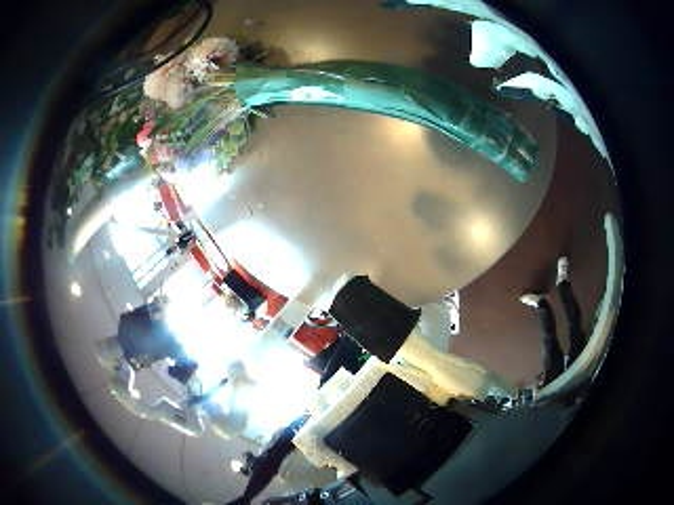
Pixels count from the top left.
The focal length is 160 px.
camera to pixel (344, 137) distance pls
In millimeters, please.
Close to 136 mm.
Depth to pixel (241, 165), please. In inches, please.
Looks like 9.1 in.
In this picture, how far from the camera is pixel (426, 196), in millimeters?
131 mm, roughly.
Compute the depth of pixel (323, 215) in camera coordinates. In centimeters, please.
That's 21.2 cm.
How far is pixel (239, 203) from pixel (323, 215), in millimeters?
I'd say 217 mm.
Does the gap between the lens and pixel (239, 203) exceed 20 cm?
yes
